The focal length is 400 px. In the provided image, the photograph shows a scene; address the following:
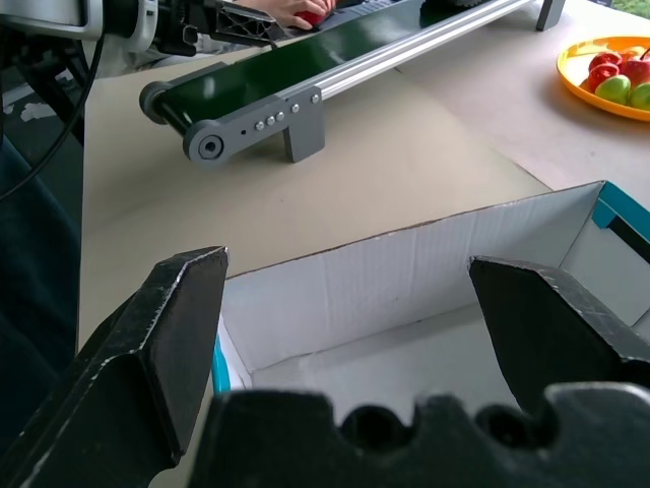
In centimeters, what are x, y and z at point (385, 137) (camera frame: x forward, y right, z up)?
(42.7, 6.8, 11.1)

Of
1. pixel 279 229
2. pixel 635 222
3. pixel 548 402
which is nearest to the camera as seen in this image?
pixel 548 402

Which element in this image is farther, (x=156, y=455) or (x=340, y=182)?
(x=340, y=182)

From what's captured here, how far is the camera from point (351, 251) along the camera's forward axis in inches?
8.57

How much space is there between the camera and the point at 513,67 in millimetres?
525

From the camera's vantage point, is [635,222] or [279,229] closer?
[635,222]

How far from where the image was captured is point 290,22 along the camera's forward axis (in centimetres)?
72.5

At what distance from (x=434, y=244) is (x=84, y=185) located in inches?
13.58

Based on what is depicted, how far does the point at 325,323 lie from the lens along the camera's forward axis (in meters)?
0.250

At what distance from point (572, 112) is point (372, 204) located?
27.8 cm

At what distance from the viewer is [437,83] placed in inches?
19.92

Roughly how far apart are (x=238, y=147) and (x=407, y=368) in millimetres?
226

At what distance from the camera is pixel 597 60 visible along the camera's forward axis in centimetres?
47.7

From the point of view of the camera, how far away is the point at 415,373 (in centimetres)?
25.2

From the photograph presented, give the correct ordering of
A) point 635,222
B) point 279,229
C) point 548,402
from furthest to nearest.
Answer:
point 279,229
point 635,222
point 548,402

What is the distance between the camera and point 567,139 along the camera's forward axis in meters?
0.412

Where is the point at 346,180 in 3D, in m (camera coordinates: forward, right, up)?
(0.379, 0.024, 0.059)

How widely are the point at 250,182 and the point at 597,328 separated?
348 millimetres

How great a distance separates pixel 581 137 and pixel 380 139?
0.208m

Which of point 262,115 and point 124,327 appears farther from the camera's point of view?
point 262,115

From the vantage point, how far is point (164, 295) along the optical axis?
0.067 meters

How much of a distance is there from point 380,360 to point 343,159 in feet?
0.704

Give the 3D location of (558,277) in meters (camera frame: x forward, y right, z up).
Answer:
(0.074, 0.044, -0.006)
